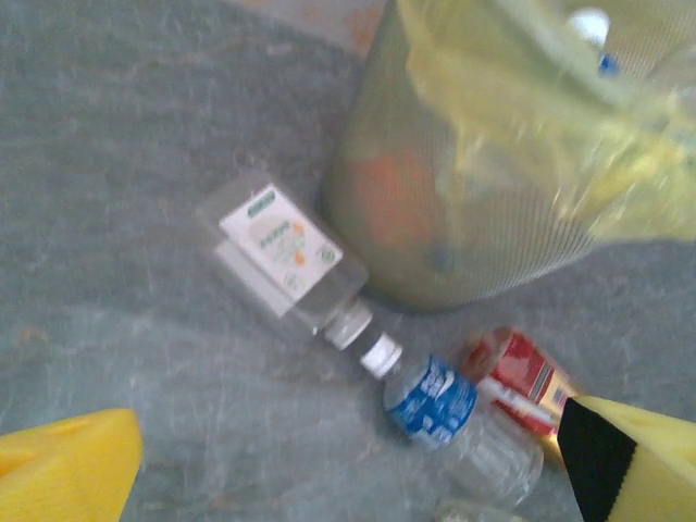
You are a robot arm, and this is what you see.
Q: Looking from the camera, where would a wedge on the bottle at <486, 454> stop it from drifting sideways into the white cap at <381, 359>, right or left?
Options: left | right
A: left
Q: Someone told to hand over the right one of the bottle at <486, 454> and the white cap at <381, 359>, as seen in this photo, gives the bottle at <486, 454>. Was that wrong?
Options: no | yes
A: no
Q: Using the usual image convention with the origin at the top-left corner, which has a smaller row index: the white cap at <381, 359> or the bottle at <486, 454>?
Options: the white cap | the bottle
A: the white cap
